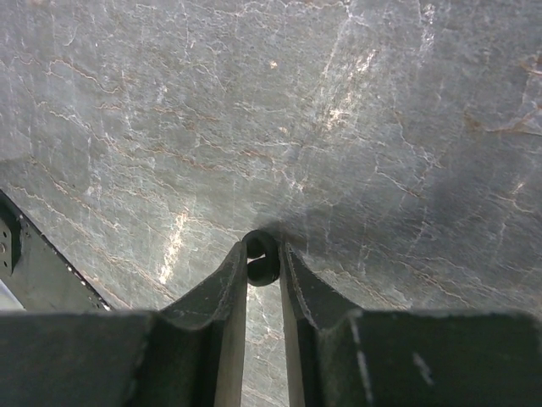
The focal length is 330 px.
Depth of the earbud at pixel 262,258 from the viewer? 15.4cm
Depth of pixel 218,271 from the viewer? 10.8cm
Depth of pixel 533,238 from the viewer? 10.4cm
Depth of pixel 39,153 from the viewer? 25.2cm
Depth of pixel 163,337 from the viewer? 3.5cm
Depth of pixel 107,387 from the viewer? 3.0cm
